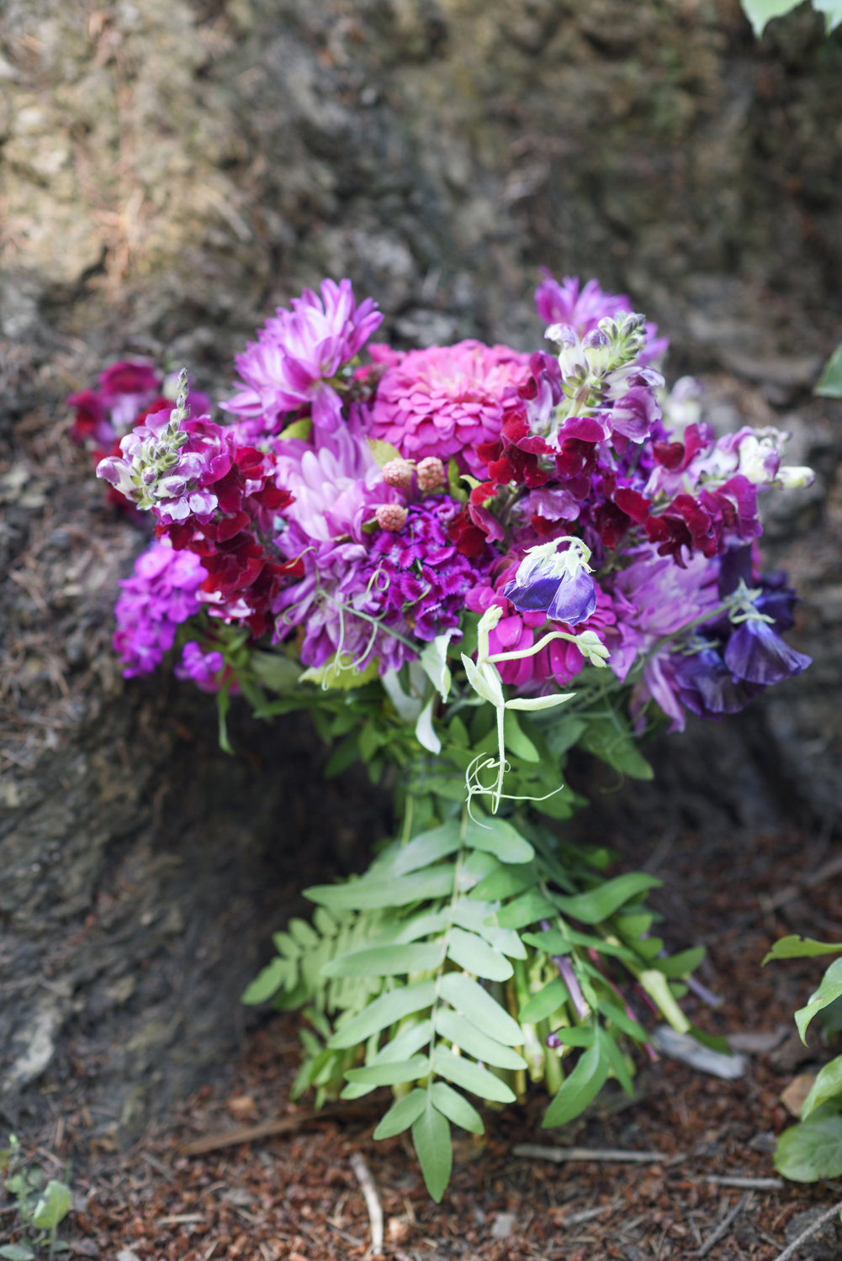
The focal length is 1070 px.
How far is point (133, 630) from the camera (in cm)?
50.8
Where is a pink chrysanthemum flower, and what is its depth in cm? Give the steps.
Location: (447, 400)
Endpoints: (370, 435), (528, 362)
Span in the image = sqrt((528 - 370)**2 + (435 - 362)**2) = 174 px
Actual span ~ 7.6 cm
Depth = focal length * actual span / span in the image = 1070 * 7.6 / 174 = 46.7 cm
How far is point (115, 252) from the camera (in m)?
0.637
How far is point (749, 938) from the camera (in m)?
0.624
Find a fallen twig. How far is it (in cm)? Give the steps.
Location: (259, 1130)
Endpoints: (178, 1150), (357, 1107)
Span in the image = sqrt((357 - 178)**2 + (1150 - 1107)**2) = 184 px
Actual span ~ 9.1 cm
Depth = focal length * actual span / span in the image = 1070 * 9.1 / 184 = 52.9 cm
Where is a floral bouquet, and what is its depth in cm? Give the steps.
Location: (460, 665)
Endpoints: (346, 280), (441, 1195)
Span in the image = sqrt((441 - 346)**2 + (1195 - 280)**2) = 920 px
Actual span ~ 40.0 cm
Depth = focal length * actual span / span in the image = 1070 * 40.0 / 920 = 46.5 cm
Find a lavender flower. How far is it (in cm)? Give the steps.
Location: (303, 357)
Endpoints: (247, 419), (366, 298)
Span in the image = sqrt((366 - 247)**2 + (419 - 298)**2) = 170 px
Actual span ~ 7.5 cm
Depth = focal length * actual span / span in the image = 1070 * 7.5 / 170 = 47.2 cm
